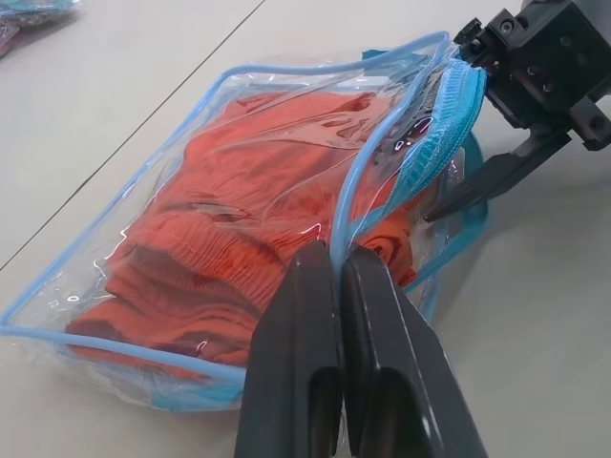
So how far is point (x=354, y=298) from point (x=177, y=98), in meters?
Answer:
0.321 meters
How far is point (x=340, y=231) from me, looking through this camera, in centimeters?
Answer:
8.8 centimeters
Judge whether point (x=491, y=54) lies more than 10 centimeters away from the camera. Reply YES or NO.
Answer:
YES
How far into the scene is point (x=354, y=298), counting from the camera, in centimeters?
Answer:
7.0 centimeters
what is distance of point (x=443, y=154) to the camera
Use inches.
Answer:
4.4 inches
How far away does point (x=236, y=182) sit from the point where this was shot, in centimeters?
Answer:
16.5 centimeters
